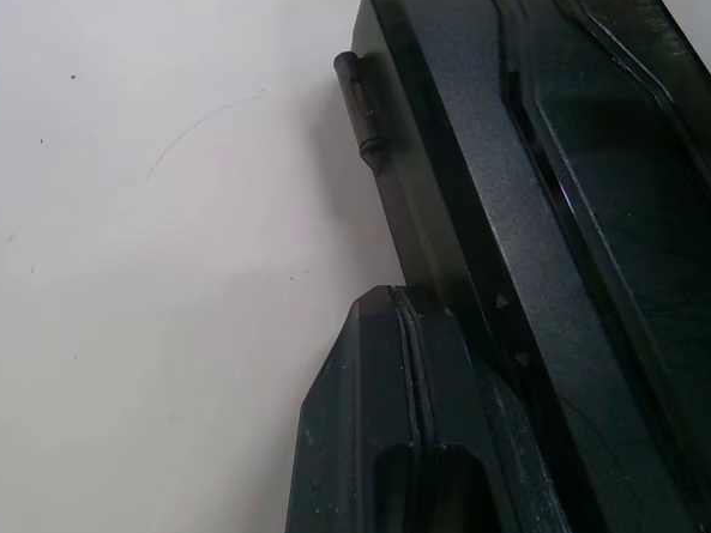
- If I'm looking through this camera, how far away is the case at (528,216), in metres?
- About 0.08 metres.
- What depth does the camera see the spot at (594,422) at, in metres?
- About 0.07 metres.
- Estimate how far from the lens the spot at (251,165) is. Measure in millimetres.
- About 113 millimetres.
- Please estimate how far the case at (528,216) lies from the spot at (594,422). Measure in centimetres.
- About 3 centimetres.
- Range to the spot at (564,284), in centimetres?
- About 7 centimetres.
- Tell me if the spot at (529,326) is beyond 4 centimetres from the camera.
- Yes.
